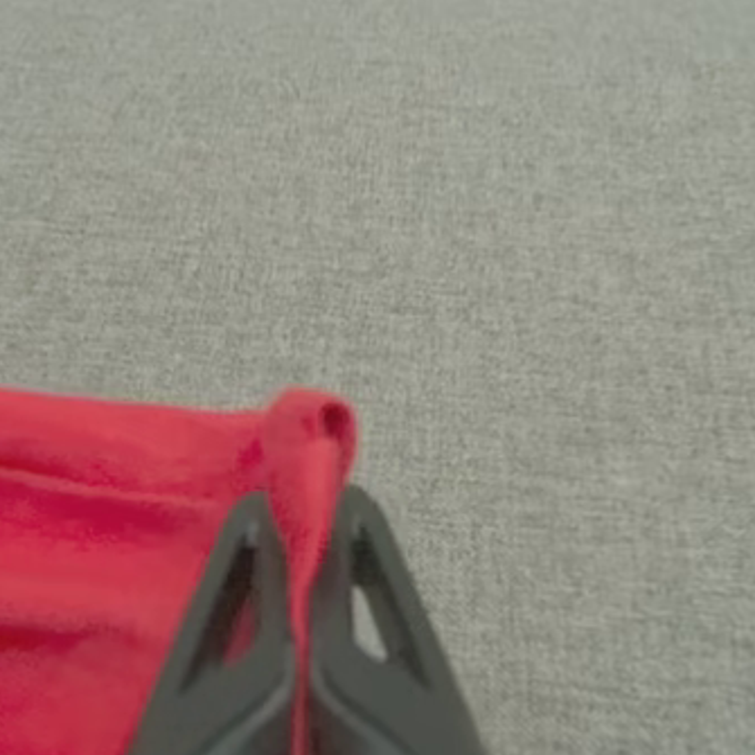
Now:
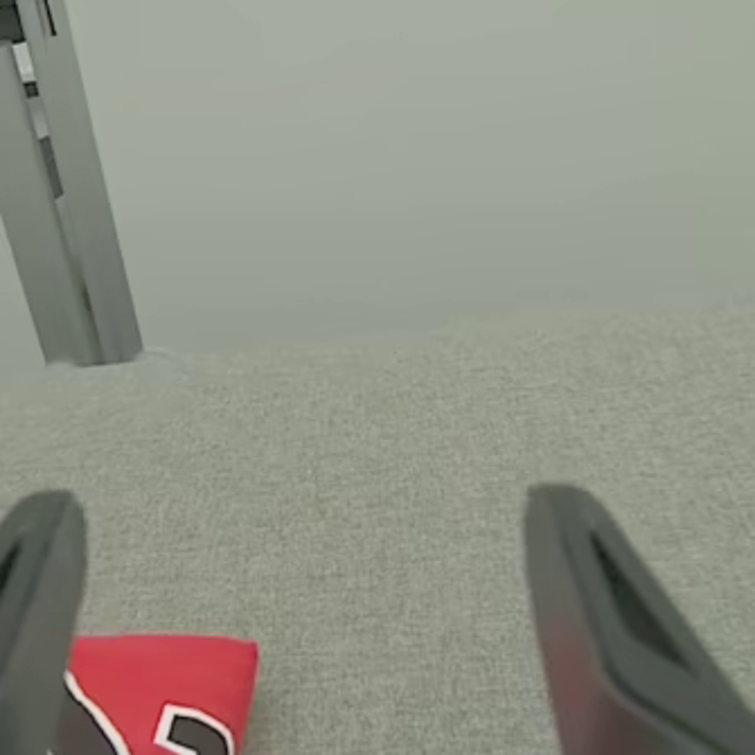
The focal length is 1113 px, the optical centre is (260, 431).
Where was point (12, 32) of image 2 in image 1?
out of view
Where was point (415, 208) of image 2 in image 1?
out of view
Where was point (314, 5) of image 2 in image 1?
out of view
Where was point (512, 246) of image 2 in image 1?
out of view
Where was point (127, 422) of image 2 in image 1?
out of view
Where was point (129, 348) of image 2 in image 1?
out of view
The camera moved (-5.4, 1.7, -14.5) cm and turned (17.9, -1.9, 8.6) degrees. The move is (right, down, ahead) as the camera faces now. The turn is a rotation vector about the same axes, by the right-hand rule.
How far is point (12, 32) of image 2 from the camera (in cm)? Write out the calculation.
Same point in image 1: out of view, so can't triangulate
Estimated depth ≈ 71.8 cm
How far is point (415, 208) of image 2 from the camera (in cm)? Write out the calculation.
Same point in image 1: out of view, so can't triangulate
Estimated depth ≈ 75.2 cm
